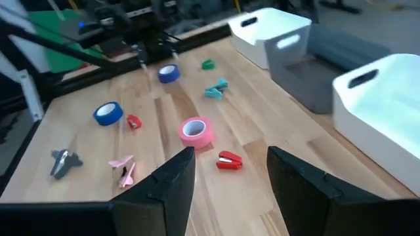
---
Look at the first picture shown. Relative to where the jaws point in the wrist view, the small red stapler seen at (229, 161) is twelve centimetres down.
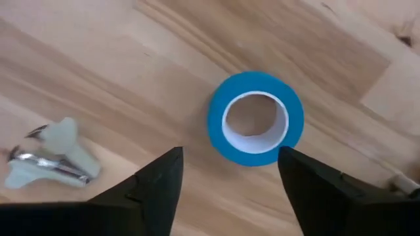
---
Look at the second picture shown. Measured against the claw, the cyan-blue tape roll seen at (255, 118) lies right.
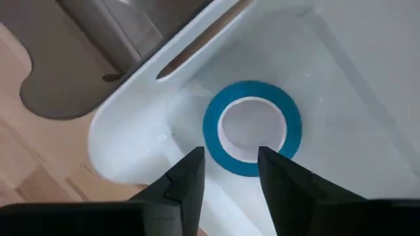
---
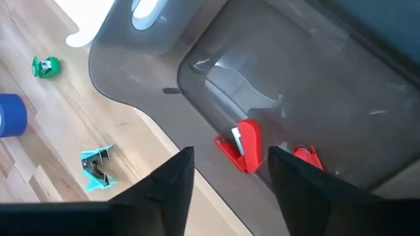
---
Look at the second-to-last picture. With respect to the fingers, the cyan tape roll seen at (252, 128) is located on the right.
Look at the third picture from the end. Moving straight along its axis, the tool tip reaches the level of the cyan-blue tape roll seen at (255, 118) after five centimetres.
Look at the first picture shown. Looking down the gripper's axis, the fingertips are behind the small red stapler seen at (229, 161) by nineteen centimetres.
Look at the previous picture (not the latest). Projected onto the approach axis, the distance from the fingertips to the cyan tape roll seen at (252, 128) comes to four centimetres.
